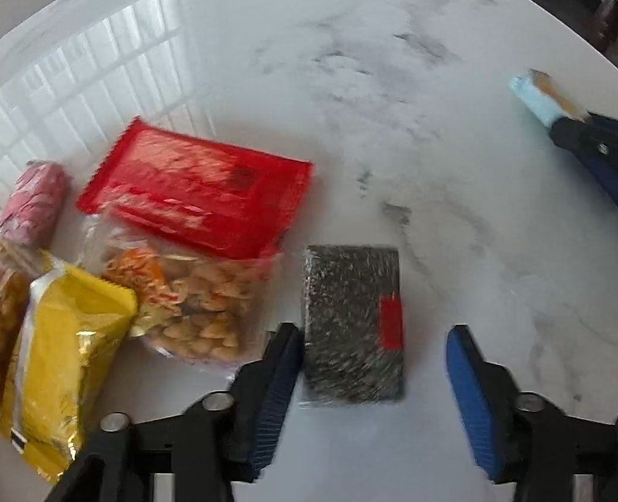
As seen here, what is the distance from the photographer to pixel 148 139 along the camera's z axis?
0.561ft

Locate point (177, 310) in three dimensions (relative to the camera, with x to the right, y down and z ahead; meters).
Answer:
(-0.050, 0.022, 0.130)

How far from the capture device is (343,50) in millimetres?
217

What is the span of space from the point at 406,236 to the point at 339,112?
83 millimetres

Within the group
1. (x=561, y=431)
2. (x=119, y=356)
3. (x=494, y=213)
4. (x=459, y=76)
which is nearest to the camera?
(x=561, y=431)

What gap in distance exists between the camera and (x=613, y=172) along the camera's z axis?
0.147 m

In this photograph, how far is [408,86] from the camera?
0.669ft

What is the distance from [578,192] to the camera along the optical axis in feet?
0.579

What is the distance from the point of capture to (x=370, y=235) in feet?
0.539

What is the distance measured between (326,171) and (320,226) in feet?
0.102

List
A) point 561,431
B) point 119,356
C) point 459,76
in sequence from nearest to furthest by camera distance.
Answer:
point 561,431
point 119,356
point 459,76

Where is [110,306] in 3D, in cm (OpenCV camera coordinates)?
(-7.8, 2.1, 12.4)

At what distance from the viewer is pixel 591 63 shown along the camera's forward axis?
0.240 metres

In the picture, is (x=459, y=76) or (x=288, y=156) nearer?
(x=288, y=156)

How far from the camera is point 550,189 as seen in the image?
0.579 feet

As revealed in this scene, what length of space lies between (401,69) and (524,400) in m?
0.212

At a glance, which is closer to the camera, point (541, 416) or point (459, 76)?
point (541, 416)

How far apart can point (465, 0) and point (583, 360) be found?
0.324 m

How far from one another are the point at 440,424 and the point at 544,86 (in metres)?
0.199

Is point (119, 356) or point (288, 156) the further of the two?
point (288, 156)

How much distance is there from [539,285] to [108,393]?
0.692 ft

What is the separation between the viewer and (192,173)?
0.161m

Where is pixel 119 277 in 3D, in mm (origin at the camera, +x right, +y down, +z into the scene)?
(-76, 11, 130)
